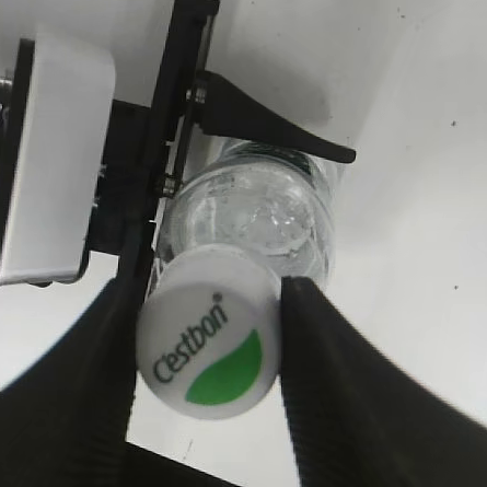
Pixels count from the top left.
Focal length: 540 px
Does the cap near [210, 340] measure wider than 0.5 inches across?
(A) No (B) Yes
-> B
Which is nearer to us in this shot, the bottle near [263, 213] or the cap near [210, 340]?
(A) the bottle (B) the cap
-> B
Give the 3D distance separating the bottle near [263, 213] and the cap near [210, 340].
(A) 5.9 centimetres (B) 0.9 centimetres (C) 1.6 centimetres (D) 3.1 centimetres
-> A
